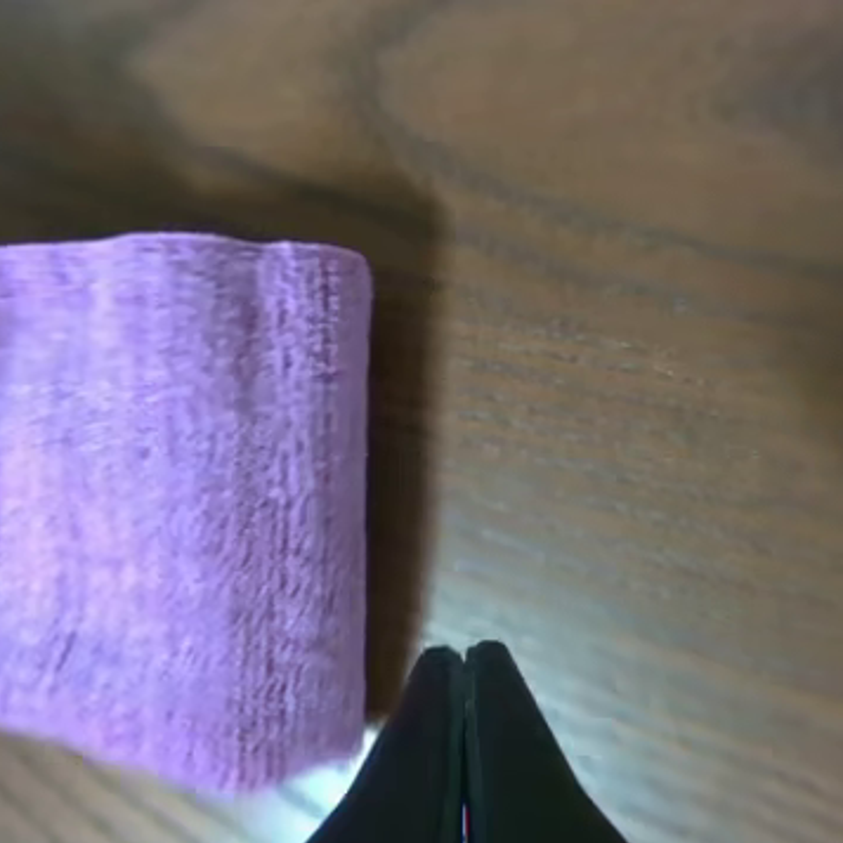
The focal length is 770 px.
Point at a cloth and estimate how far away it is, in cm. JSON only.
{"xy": [95, 482], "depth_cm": 17.7}
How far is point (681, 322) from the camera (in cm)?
16.2
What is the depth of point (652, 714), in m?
0.162
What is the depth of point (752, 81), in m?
0.158
